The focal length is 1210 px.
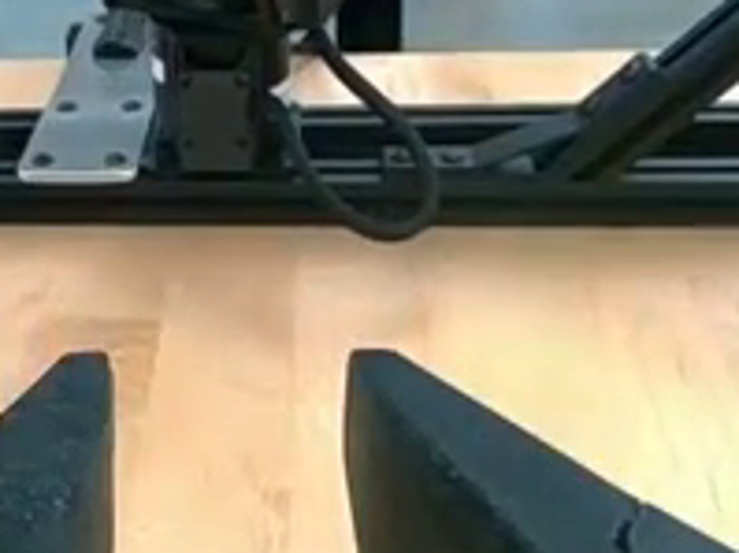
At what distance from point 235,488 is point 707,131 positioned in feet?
0.89

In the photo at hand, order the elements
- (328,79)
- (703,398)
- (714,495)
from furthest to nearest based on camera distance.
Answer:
(328,79) → (703,398) → (714,495)

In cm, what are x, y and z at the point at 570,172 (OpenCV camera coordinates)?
(7.3, -4.1, 48.5)

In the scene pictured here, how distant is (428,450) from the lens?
0.09 metres

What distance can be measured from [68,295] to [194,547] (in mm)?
138

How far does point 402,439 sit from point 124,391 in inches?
12.34

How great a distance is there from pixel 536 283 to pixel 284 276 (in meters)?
0.09

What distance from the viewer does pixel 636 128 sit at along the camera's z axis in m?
0.47

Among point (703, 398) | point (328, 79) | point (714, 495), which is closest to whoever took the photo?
point (714, 495)

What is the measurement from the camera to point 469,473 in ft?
0.28

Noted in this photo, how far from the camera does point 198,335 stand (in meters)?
0.42

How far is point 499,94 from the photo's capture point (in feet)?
1.93

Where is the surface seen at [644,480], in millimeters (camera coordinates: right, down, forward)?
(75, 57, 372)

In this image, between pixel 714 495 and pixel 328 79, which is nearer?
pixel 714 495

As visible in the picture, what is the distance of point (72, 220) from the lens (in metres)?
0.48

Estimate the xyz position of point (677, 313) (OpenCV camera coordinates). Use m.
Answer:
(0.102, 0.012, 0.445)

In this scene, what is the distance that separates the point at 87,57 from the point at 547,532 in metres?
0.53

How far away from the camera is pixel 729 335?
43.5 centimetres

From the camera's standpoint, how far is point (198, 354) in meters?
0.41

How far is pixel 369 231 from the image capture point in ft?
1.53

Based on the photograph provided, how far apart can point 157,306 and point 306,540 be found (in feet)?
0.41
